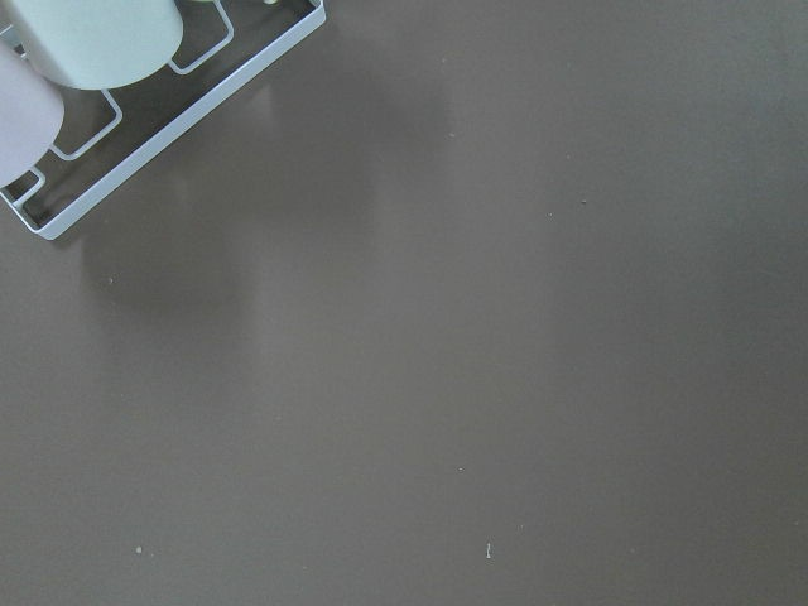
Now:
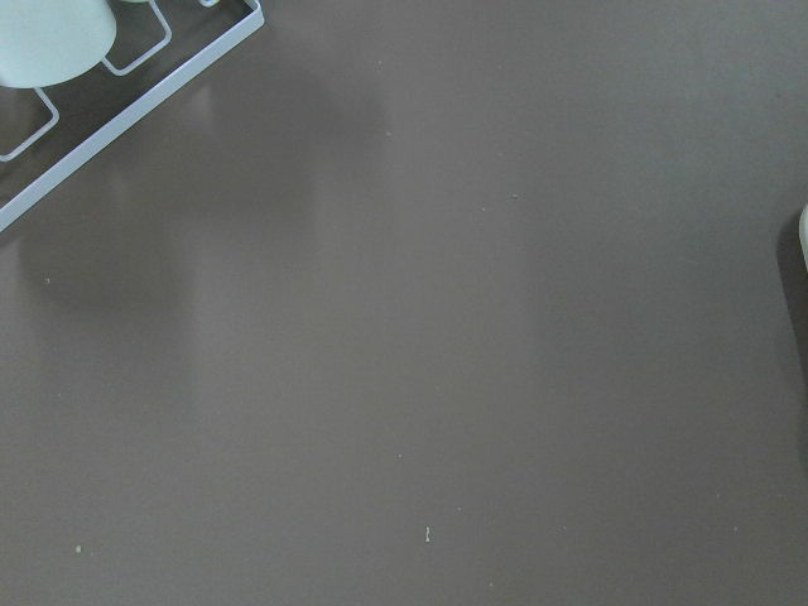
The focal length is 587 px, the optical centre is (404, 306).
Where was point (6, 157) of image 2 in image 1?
[70, 156]
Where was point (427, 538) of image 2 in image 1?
[487, 554]
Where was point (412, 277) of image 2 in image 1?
[474, 284]
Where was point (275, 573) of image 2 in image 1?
[333, 583]
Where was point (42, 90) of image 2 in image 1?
[108, 91]
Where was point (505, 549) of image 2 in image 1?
[568, 569]
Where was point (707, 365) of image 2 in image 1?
[786, 384]
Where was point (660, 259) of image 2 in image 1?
[737, 270]
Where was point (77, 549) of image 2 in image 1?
[138, 550]
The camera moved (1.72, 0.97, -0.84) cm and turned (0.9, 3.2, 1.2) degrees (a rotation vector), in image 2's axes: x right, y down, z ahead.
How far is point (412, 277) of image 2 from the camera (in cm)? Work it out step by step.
Match in image 1: (474, 284)
Lens distortion: small
Corrected for the turn = (474, 284) rotated by (-0.9, -3.2, -1.2) degrees = (441, 292)
Disparity in x = 441 - 412 = 29 px
Pixels from centre = 441 - 404 = 37 px
Depth = (focal length * move right - pixels from centre * move ahead) / disparity = (587 * 1.72 - 37 * (-0.84)) / 29 = (1009.64 - (-31.08)) / 29 = 1040.72 / 29 = 35.9 cm
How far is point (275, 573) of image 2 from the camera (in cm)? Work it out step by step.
Match in image 1: (333, 583)
Lens distortion: small
Corrected for the turn = (333, 583) rotated by (-0.9, -3.2, -1.2) degrees = (305, 598)
Disparity in x = 305 - 275 = 30 px
Pixels from centre = 305 - 404 = -99 px
Depth = (focal length * move right - pixels from centre * move ahead) / disparity = (587 * 1.72 - (-99) * (-0.84)) / 30 = (1009.64 - 83.16) / 30 = 926.48 / 30 = 30.9 cm
